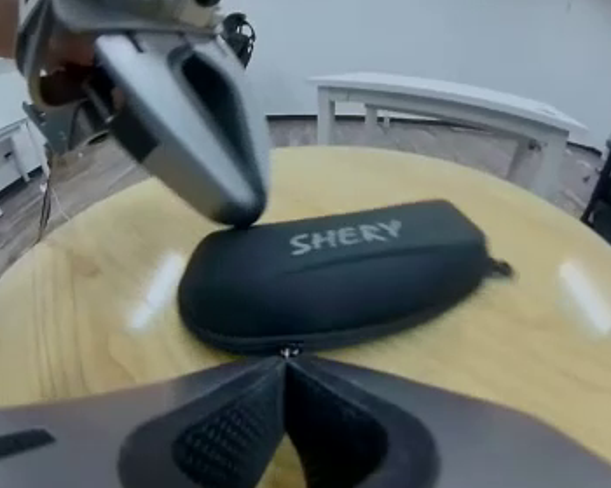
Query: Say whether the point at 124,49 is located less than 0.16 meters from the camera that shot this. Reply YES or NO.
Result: YES
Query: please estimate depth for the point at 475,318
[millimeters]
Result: roughly 148 millimeters
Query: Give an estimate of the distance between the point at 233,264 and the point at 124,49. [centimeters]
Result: roughly 10.2 centimeters
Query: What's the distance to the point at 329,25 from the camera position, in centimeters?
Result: roughly 261.2 centimeters
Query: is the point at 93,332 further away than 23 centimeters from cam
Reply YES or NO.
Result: NO
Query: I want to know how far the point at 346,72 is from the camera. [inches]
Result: roughly 116.5 inches
